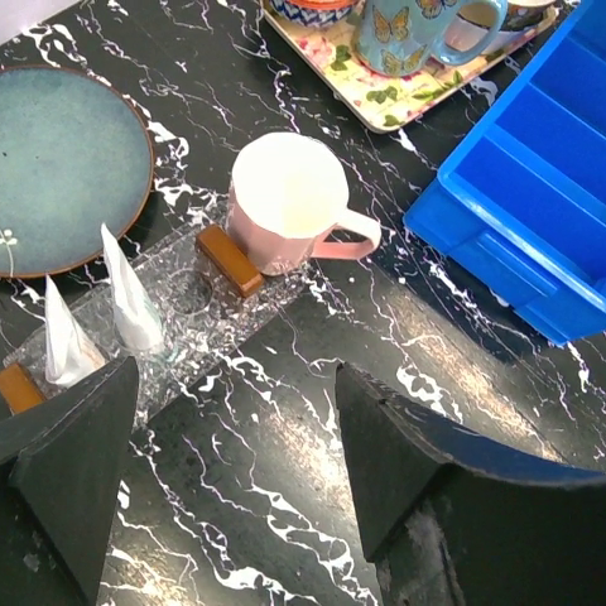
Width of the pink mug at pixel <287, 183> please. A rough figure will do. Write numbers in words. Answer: ninety-two millimetres
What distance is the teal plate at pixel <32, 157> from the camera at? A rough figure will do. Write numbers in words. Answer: four hundred fifty-one millimetres
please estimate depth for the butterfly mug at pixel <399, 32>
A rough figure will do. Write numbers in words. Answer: four hundred sixty-six millimetres
